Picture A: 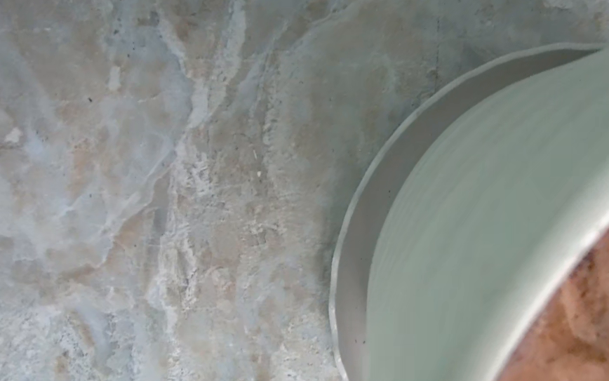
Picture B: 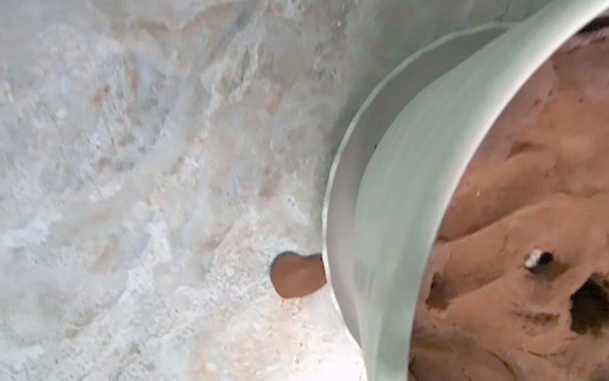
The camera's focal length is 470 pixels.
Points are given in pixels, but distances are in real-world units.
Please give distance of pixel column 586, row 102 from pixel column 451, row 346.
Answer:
~9.6 centimeters
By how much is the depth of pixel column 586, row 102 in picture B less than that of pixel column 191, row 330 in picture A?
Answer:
9.7 centimeters
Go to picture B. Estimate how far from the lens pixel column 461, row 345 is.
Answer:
~17.0 centimeters
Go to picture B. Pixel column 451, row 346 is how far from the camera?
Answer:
~17.0 centimeters
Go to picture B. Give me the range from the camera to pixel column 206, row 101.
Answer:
~27.7 centimeters
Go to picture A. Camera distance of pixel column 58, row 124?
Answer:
~24.1 centimeters
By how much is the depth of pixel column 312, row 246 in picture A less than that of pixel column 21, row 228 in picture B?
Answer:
5.6 centimeters
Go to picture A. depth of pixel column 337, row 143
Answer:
~22.4 centimeters
